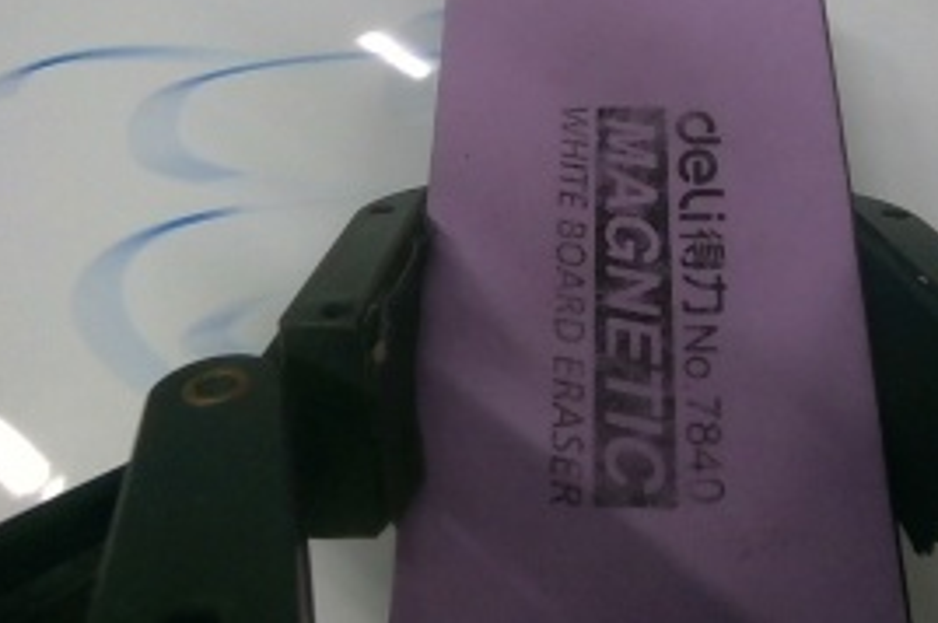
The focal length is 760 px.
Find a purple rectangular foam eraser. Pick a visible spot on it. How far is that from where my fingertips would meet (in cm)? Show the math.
Where the fingertips would meet: pixel (612, 254), depth ≈ 11.2 cm
Purple rectangular foam eraser: pixel (652, 495), depth ≈ 7.0 cm
Ahead = object depth - fingertip depth = 7.0 - 11.2 = -4.2 cm
Right of the fingertips ≈ 0.0 cm
Down from the fingertips ≈ 2.0 cm
Straight-line distance = √(ahead² + right² + down²) = √((-4.2)² + 0.0² + 2.0²) = 4.7 cm
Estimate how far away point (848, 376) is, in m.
0.072
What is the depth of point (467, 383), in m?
0.076
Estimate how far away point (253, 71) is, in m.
0.132
